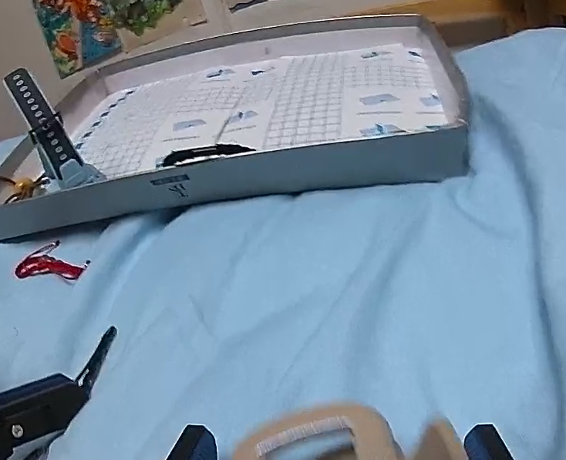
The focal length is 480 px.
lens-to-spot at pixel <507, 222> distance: 16.0 cm.
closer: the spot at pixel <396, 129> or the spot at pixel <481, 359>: The spot at pixel <481, 359>.
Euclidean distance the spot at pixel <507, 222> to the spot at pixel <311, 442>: 10.8 cm.
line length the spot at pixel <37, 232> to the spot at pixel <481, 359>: 32.1 cm.
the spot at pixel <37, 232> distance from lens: 32.6 cm.
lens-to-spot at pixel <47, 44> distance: 121.2 cm.
